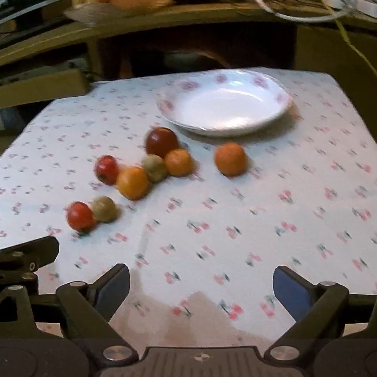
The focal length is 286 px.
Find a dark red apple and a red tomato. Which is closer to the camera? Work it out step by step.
Dark red apple: at (161, 141), depth ≈ 31.6 cm
Red tomato: at (81, 215), depth ≈ 26.1 cm
Comparison: 26.1 < 31.6
Answer: red tomato
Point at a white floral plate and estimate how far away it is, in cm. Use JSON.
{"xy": [223, 105], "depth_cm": 40.2}
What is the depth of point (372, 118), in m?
0.514
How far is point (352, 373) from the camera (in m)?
0.044
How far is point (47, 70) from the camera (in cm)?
52.5
